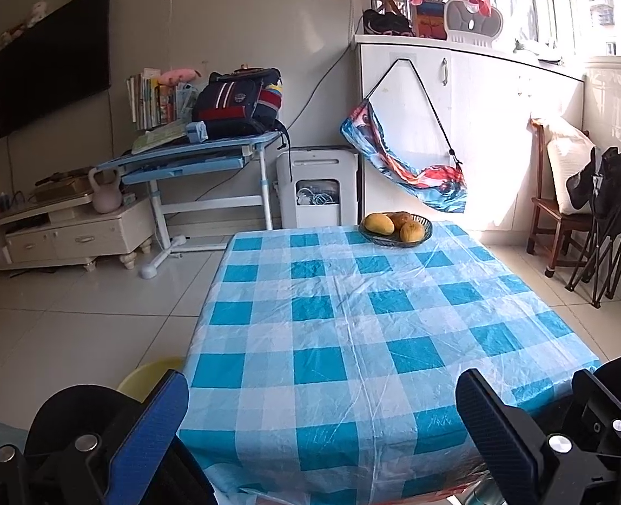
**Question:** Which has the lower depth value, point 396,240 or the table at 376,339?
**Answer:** table at 376,339

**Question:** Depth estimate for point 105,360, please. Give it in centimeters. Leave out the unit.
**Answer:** 95.3

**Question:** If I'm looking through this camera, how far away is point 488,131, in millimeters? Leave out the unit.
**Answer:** 1314

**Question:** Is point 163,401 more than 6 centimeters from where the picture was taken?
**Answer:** Yes

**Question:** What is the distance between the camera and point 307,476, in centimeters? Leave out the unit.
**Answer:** 26.8

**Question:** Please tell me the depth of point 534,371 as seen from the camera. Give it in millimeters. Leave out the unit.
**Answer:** 289

